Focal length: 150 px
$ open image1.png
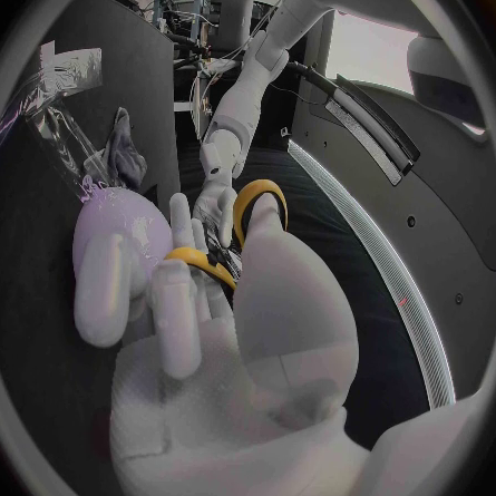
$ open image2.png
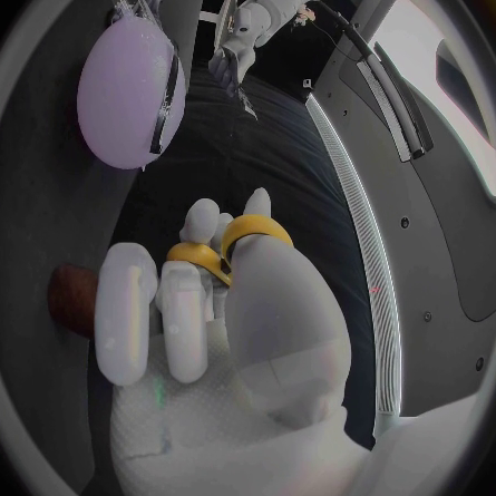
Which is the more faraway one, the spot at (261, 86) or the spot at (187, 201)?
spot at (261, 86)
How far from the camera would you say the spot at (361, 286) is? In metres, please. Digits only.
1.08
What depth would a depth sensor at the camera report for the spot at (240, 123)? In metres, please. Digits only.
1.18
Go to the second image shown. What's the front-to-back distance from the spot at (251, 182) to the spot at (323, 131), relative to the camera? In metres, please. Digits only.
0.82
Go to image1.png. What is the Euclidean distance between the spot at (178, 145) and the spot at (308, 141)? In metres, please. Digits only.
2.17
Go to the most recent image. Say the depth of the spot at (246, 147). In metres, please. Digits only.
1.08
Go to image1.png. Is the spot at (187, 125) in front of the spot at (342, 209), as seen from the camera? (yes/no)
No.
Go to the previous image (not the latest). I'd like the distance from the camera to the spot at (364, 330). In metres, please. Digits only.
0.78
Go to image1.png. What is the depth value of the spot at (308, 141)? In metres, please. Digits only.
2.03
